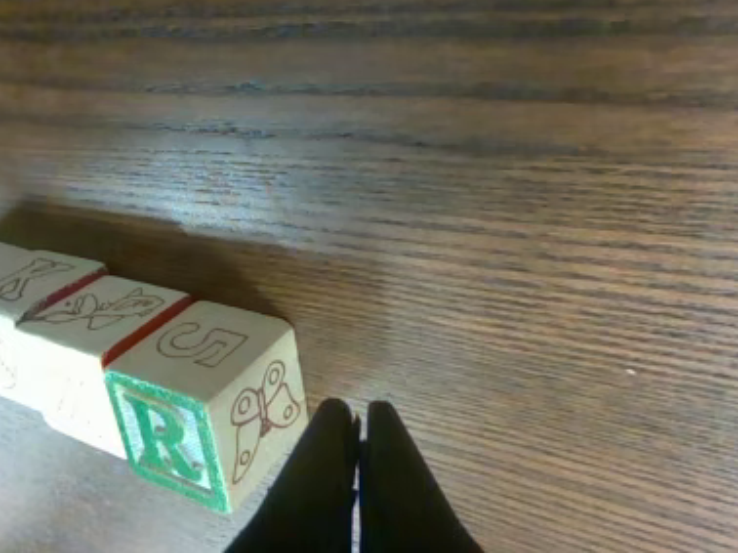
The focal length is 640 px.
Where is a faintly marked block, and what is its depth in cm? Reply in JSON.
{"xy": [205, 385], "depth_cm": 12.5}
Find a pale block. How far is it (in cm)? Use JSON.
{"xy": [49, 276], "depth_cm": 16.6}
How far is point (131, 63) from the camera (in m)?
0.141
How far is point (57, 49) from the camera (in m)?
0.151
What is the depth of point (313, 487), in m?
0.066
